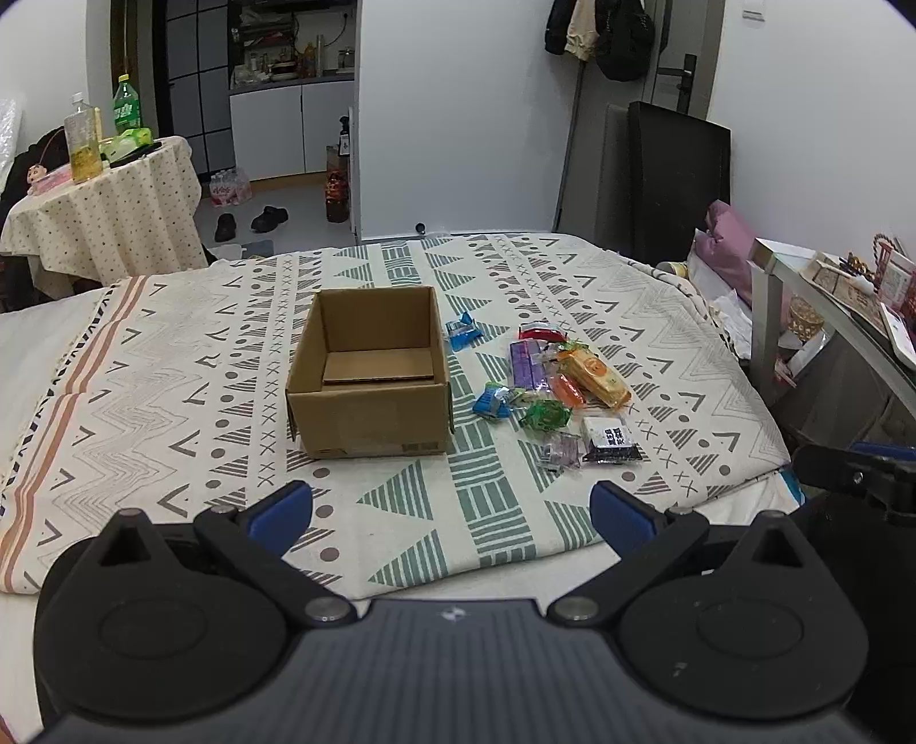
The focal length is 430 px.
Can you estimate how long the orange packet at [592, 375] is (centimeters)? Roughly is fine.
About 11 cm, I think.

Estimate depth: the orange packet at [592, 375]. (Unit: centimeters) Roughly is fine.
It's about 51 cm away.

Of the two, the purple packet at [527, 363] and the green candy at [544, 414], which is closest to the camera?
The green candy, it seems.

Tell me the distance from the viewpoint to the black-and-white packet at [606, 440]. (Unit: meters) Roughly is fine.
Somewhere near 0.44 m.

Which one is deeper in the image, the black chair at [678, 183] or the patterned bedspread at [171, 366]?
The black chair is deeper.

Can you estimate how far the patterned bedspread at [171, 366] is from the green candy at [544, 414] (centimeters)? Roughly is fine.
About 53 cm apart.

